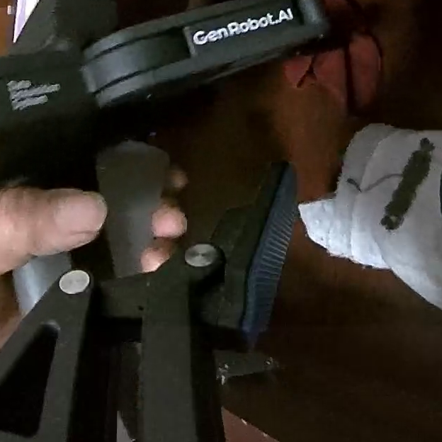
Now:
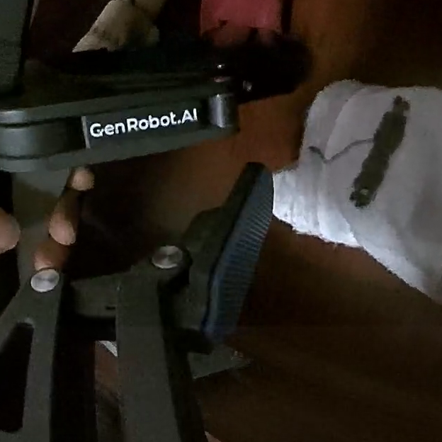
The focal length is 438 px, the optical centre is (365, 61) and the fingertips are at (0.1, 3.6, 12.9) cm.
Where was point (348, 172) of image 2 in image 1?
[380, 200]
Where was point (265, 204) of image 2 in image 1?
[292, 200]
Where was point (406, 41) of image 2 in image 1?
[434, 88]
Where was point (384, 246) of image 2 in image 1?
[409, 265]
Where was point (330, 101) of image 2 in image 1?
[366, 141]
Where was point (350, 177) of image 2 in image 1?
[382, 205]
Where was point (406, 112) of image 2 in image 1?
[431, 152]
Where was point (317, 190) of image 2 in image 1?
[352, 216]
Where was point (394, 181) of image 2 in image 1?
[419, 209]
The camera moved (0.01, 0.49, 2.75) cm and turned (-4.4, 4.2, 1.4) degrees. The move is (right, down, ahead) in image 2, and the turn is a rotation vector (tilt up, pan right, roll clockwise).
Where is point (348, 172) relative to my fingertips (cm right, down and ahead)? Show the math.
In image 1: (380, 200)
Lens distortion: small
Without the rotation = (380, 200) rotated by (4.4, -4.2, -1.4) degrees = (351, 164)
Shift in y = 164 - 172 = -8 px, too small to triangulate
Depth: about 17.3 cm
Right of the camera = (x - centre x) * depth / focal length = (348 - 365) * 17.3 / 438 = -0.7 cm
Down from the camera = (y - centre y) * depth / focal length = (172 - 61) * 17.3 / 438 = 4.4 cm
From the fingertips = (right, down, depth) - fingertips = (-0.7, 4.4, 17.3) - (0.1, 3.6, 12.9) = (-0.8, 0.8, 4.4) cm
Would the fingertips close on that exact spot? no
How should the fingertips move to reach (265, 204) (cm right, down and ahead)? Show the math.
In image 1: (292, 200)
Lens distortion: too large to triangulate
Depth: about 11.0 cm
Right of the camera: about -2.7 cm
Down from the camera: about 3.8 cm
From the fingertips = (right, down, depth) - fingertips = (-2.7, 3.8, 11.0) - (0.1, 3.6, 12.9) = (-2.8, 0.2, -1.9) cm
Would the fingertips close on that exact spot? maybe
